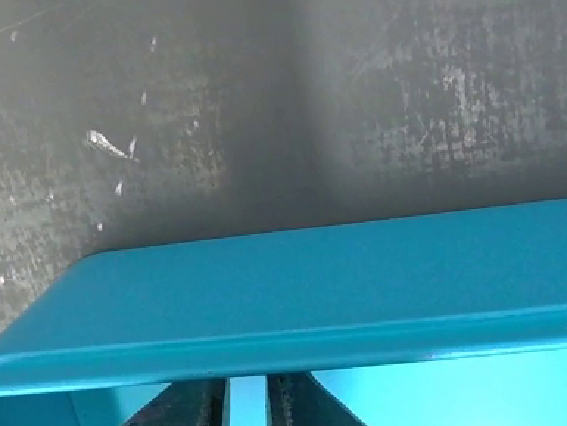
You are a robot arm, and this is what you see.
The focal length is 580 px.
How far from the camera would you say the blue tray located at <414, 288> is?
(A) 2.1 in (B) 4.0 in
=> (B)
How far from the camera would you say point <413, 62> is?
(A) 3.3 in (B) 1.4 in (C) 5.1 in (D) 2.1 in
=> (C)
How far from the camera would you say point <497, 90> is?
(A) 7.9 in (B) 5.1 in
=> (B)
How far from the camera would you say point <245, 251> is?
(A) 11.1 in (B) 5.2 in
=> (B)
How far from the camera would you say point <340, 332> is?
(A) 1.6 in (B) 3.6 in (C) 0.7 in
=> (B)
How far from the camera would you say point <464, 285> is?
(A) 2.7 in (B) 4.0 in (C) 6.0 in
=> (B)
